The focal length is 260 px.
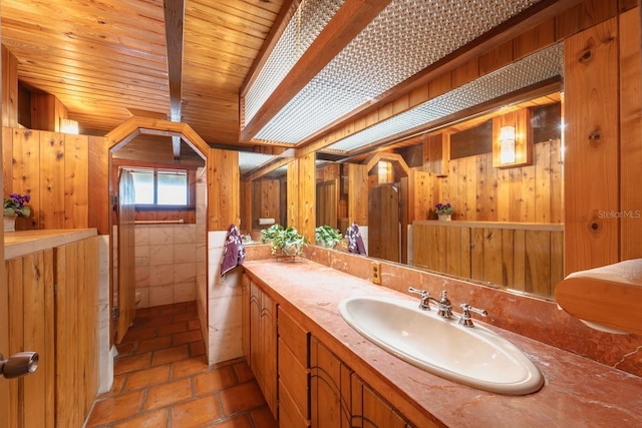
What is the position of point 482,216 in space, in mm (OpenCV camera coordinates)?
(739, 9, 1213)

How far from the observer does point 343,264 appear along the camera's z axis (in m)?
2.01

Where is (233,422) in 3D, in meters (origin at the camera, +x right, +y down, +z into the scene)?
(-0.55, 1.32, 1.67)

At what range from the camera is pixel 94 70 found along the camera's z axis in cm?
185

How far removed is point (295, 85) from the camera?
4.15ft

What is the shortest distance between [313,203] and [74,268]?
170 cm

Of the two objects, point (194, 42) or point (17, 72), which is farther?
point (17, 72)

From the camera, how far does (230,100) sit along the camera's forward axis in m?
2.26

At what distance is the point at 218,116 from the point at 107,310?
1.87 meters

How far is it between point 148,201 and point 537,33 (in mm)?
4342

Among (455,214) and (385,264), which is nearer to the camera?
(455,214)

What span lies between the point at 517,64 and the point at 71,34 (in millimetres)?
2240

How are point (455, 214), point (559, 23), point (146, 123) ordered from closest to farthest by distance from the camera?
point (559, 23)
point (455, 214)
point (146, 123)

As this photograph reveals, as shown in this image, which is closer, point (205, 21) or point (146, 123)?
point (205, 21)

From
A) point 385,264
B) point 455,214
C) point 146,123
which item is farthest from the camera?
point 146,123

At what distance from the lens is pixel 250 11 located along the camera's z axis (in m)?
1.32

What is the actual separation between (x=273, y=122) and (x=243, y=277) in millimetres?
1324

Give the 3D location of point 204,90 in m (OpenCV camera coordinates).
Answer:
(-0.92, -0.97, 2.09)

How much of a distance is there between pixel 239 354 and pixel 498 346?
7.05 feet

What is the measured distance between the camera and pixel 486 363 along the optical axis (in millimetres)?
904

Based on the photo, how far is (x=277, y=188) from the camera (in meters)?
2.73

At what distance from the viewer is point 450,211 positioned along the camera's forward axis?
4.37 feet

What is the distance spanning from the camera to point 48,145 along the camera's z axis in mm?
1764
